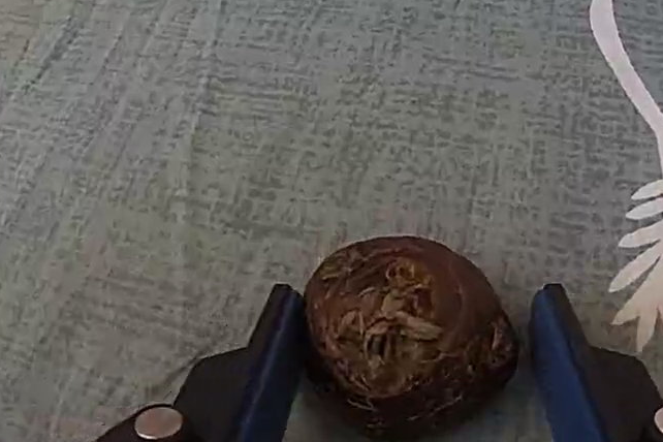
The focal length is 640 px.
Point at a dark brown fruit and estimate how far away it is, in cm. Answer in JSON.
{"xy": [410, 336], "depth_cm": 10.4}
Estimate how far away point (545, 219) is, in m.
0.140
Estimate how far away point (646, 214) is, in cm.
14.0
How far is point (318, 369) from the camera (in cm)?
11.0
